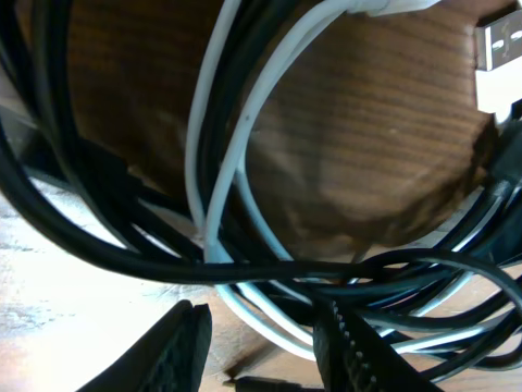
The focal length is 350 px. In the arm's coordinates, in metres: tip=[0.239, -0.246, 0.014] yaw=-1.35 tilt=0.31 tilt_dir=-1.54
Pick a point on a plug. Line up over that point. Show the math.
Plug: at (502, 37)
Going straight down, the gripper lands at: (252, 306)
Offset right in the image ≈ 0.077 m
Offset up in the image ≈ 0.068 m
Image right, in the arm's axes = (cos(yaw), sin(yaw)) = (cos(-1.35), sin(-1.35)) = (0.219, -0.976)
Image up, in the arm's axes = (-sin(yaw), cos(yaw)) = (0.976, 0.219)
Move = offset right × image right + offset up × image up = 0.077 × (0.219, -0.976) + 0.068 × (0.976, 0.219) = (0.083, -0.060) m
New position = tip + move = (0.239, -0.246) + (0.083, -0.060) = (0.322, -0.306) m
Distance to move = √(0.083² + (-0.060)²) = 0.102 m
Already lined up (within 0.02 m)? 0.102 ≥ 0.02, so no
